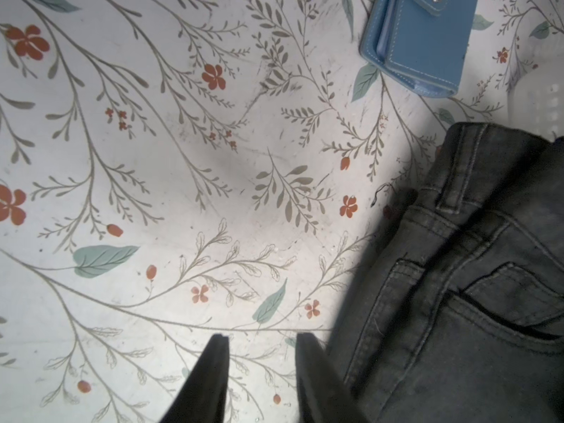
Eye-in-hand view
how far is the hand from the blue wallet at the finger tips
It measures 21.0 cm.
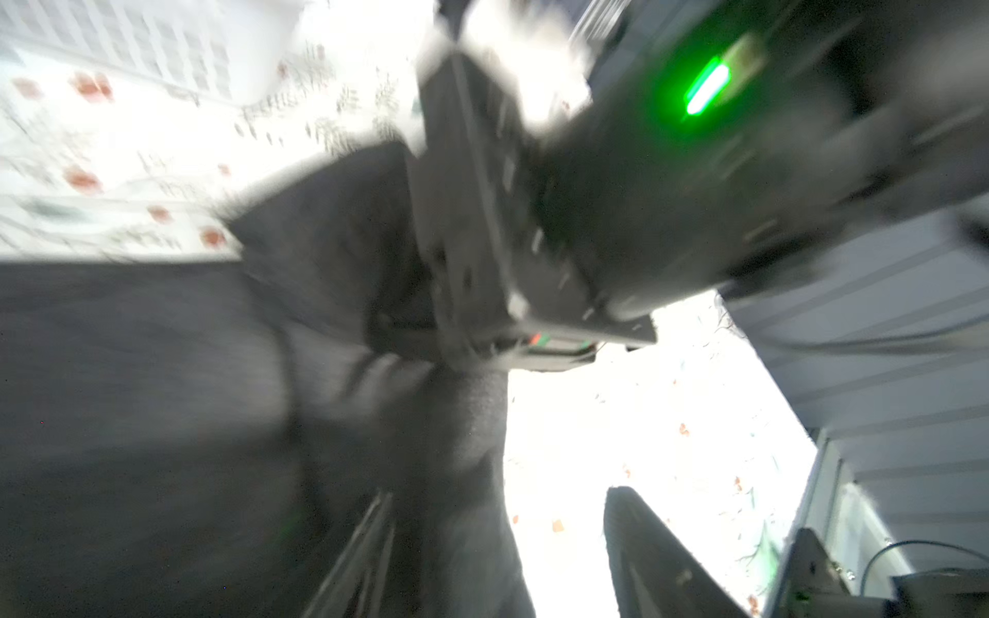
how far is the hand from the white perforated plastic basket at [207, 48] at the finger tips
It measures 26.7 cm.
